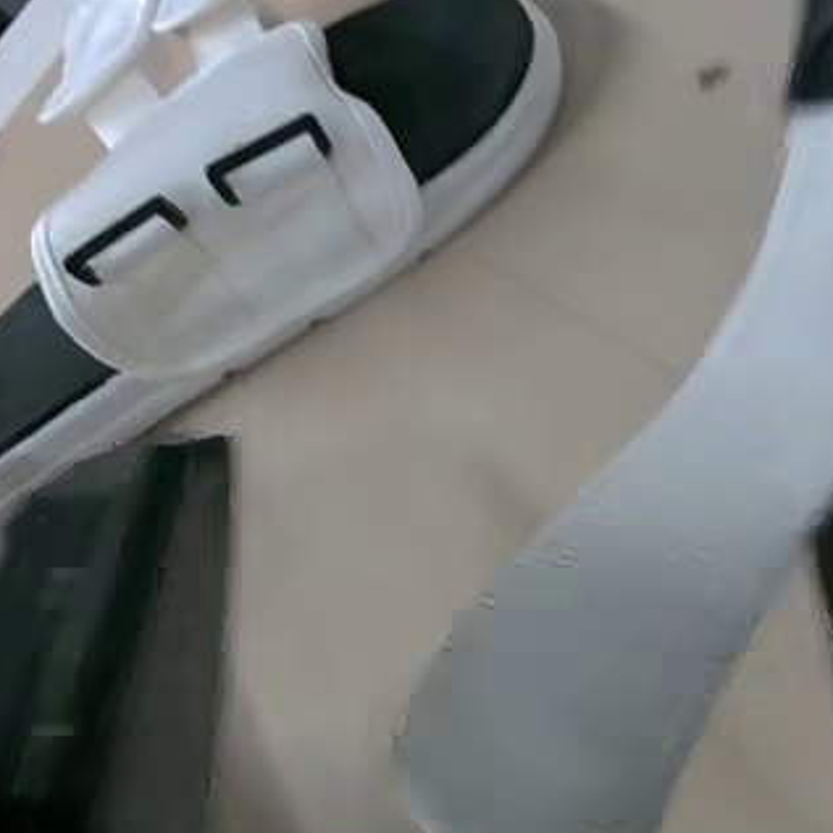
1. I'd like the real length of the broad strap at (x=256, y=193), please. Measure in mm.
I'd guess 103 millimeters.
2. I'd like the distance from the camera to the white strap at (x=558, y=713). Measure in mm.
Roughly 76 millimeters from the viewpoint.
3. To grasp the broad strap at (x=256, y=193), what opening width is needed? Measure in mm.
I'd put it at 71 millimeters.
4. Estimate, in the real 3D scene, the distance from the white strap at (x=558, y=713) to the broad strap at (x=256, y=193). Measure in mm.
I get 206 millimeters.
